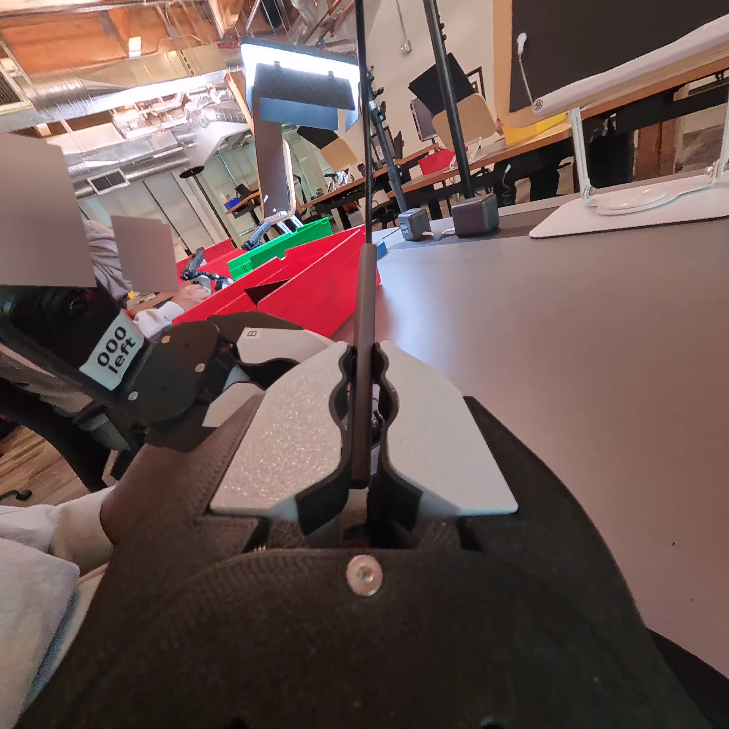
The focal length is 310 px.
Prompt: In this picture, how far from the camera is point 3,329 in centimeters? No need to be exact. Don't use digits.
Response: twelve centimetres

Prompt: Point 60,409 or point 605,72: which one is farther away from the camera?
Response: point 60,409

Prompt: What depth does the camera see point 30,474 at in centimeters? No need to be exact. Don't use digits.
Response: two hundred twenty-nine centimetres

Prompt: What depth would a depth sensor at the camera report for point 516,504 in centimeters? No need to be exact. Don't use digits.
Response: seven centimetres

